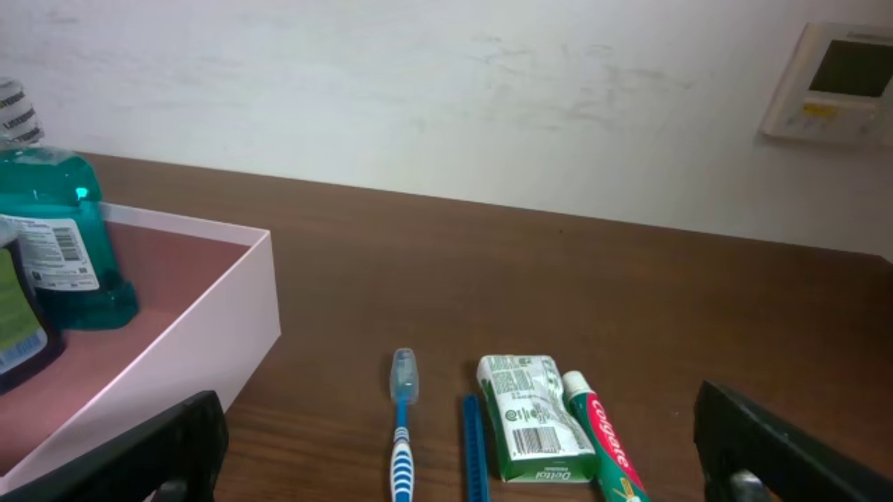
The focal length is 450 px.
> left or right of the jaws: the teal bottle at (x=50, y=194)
left
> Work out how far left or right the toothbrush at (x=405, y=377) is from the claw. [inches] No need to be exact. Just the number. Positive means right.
-1
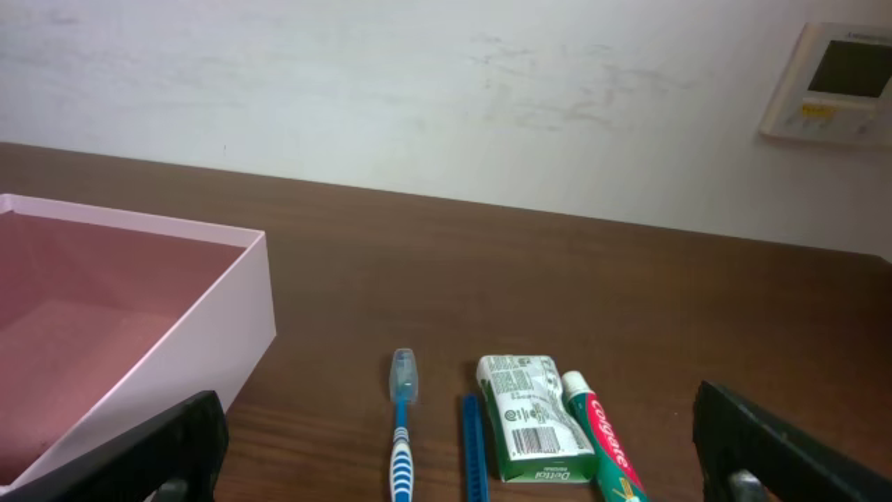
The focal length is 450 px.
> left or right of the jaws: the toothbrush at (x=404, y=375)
left
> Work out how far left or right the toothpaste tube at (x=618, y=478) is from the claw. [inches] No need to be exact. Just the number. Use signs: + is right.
4
